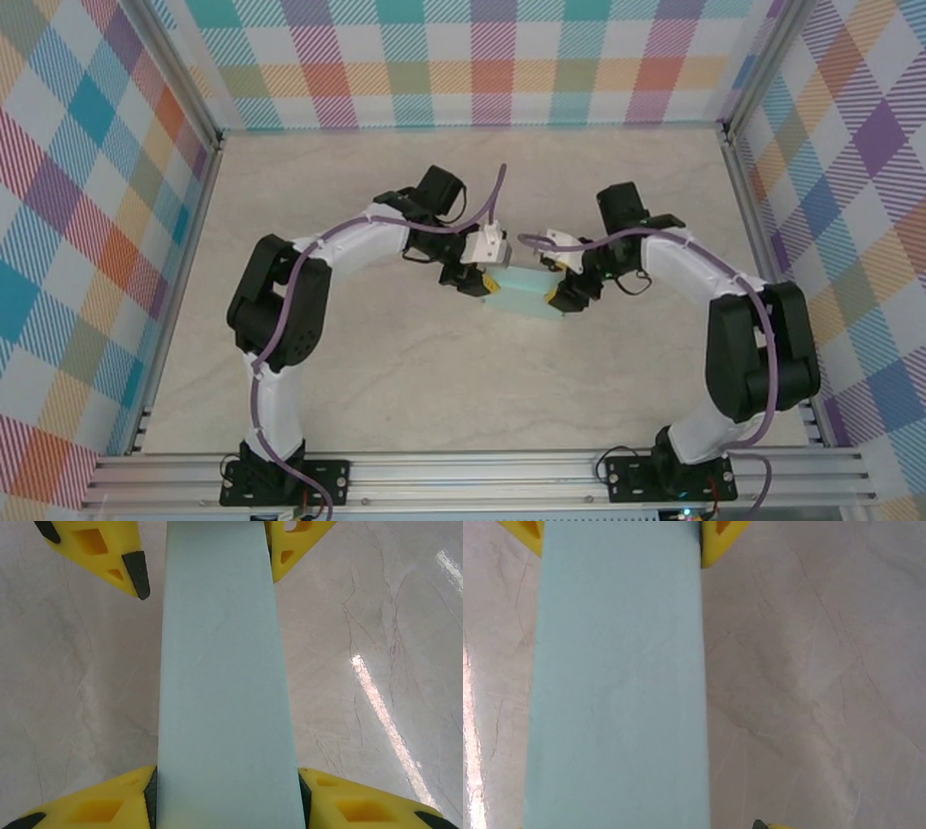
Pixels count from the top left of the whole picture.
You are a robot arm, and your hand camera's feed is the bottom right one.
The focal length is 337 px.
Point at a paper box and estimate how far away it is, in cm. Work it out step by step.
Pixel: (619, 726)
Edge pixels: (529, 717), (706, 717)
Apparent size = 706 - 529 = 177 px
Real size ≈ 4.1 cm
Distance = focal length * real size / apparent size = 337 * 4.1 / 177 = 7.8 cm
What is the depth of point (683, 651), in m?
0.085
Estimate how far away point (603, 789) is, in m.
0.074
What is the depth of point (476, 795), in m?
0.175
